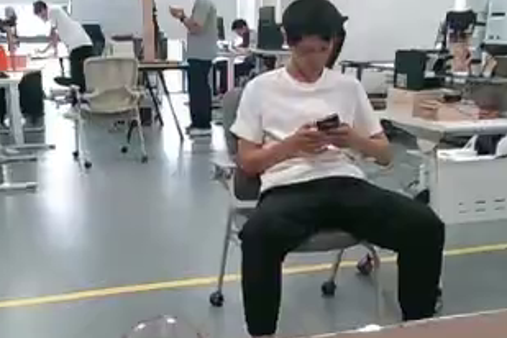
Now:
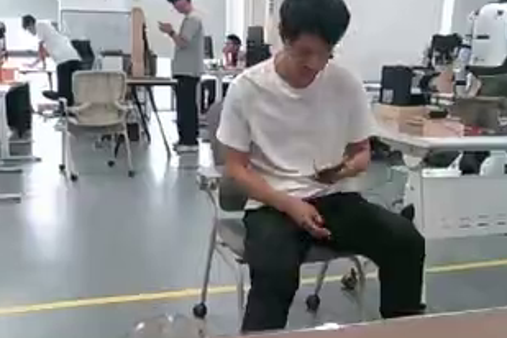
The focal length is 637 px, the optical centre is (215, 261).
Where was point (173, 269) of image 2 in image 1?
[189, 257]
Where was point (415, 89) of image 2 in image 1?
[429, 72]
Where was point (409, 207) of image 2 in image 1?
[424, 191]
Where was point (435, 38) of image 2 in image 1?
[449, 15]
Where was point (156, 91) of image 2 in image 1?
[168, 74]
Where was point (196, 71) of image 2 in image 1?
[208, 55]
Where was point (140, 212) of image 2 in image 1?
[154, 199]
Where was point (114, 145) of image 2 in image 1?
[126, 130]
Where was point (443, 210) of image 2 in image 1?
[459, 194]
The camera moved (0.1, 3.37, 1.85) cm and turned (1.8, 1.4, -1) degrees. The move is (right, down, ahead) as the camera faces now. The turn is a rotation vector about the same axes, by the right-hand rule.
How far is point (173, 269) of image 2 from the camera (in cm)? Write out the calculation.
Same point in image 1: (189, 257)
Lens distortion: small
With the camera's turn undone = (189, 257) rotated by (-1.8, -1.4, 1) degrees = (173, 276)
Parallax in y = 276 - 269 = 7 px, too small to triangulate
Depth ~ 311.7 cm
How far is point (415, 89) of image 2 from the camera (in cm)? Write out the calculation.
Same point in image 1: (429, 72)
Lens distortion: small
With the camera's turn undone = (429, 72) rotated by (-1.8, -1.4, 1) degrees = (413, 99)
Parallax in y = 99 - 89 = 10 px
Pixels from centre = 99 - 261 = -162 px
Depth = (focal length * move down - pixels from centre * move ahead) / parallax = (637 * 3.37 - (-162) * 1.85) / 10 = (2146.69 - (-299.7)) / 10 = 2446.39 / 10 = 244.6 cm
